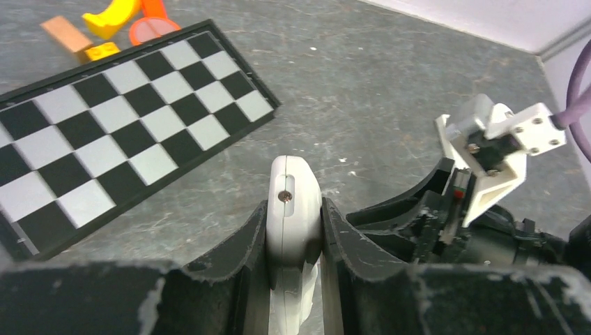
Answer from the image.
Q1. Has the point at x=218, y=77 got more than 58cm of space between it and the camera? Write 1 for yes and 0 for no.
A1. 0

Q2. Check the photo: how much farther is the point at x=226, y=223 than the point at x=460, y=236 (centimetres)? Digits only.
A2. 17.3

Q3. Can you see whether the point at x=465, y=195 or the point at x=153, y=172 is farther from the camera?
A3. point at x=153, y=172

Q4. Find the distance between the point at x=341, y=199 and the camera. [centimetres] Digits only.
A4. 42.8

